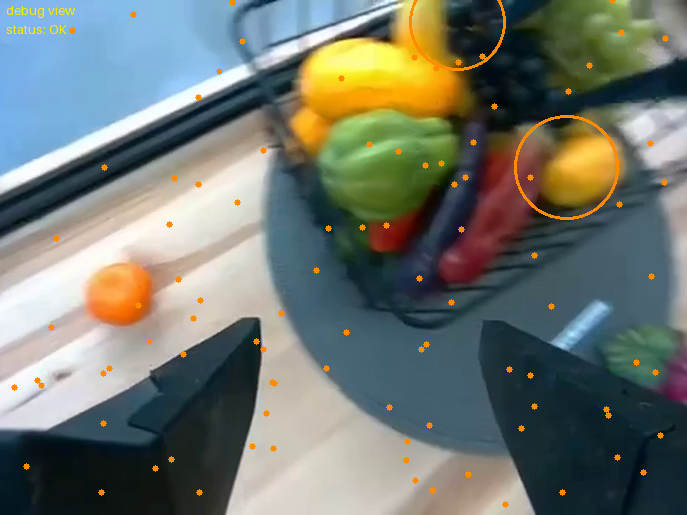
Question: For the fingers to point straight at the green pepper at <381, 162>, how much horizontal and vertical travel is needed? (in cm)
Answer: Roughly 1.3 cm to the right and 1.9 cm up.

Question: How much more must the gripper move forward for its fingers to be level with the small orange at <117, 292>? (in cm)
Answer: Estimated 18.7 cm.

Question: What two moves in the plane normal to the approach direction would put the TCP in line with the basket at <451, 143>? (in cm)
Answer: It needs 6.5 cm to the right and 2.4 cm up.

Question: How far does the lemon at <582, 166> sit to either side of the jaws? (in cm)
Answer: For the lemon at <582, 166>: 16.8 cm to the right.

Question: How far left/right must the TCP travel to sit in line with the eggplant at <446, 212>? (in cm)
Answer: About 5.8 cm to the right.

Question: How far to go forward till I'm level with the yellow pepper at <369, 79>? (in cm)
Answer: Approx. 22.9 cm.

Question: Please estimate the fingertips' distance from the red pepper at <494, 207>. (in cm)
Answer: About 20.1 cm from the red pepper at <494, 207>.

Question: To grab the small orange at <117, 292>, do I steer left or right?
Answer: left

